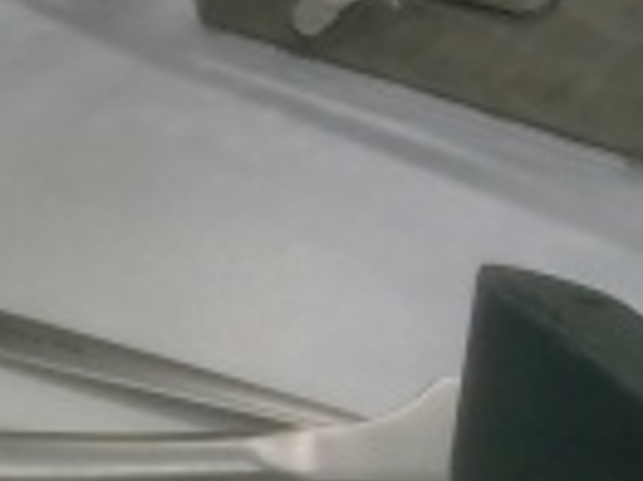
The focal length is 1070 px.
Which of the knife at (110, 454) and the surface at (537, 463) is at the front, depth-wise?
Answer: the surface at (537, 463)
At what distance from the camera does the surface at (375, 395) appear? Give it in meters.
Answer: 0.224 m
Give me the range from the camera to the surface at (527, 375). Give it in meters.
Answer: 0.097 m
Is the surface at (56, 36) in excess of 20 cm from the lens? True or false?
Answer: true
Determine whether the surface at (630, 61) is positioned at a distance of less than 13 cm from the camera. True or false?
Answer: false
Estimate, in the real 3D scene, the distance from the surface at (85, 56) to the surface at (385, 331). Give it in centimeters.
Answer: 14.5 cm
